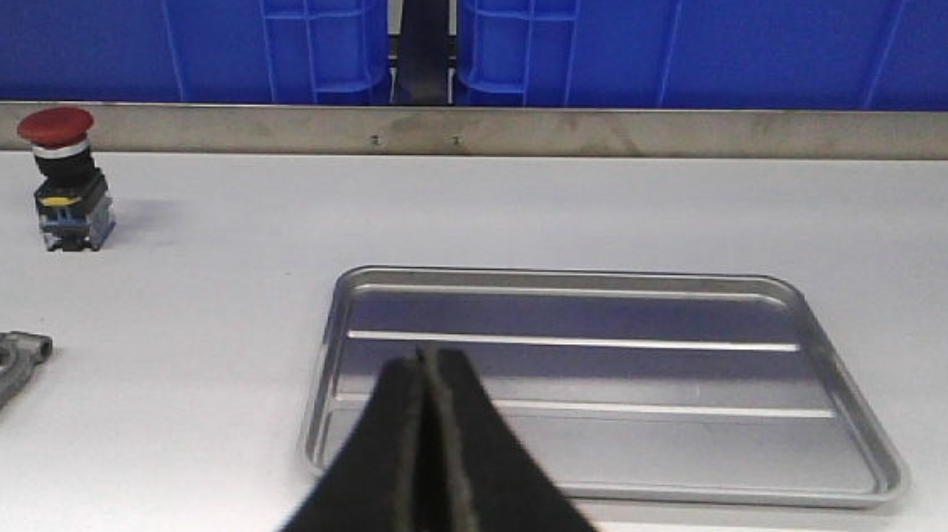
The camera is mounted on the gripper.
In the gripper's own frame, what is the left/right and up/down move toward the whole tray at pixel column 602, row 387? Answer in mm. 81 millimeters to the right and 142 millimeters down.
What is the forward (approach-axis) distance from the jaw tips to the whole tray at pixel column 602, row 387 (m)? 0.220 meters.
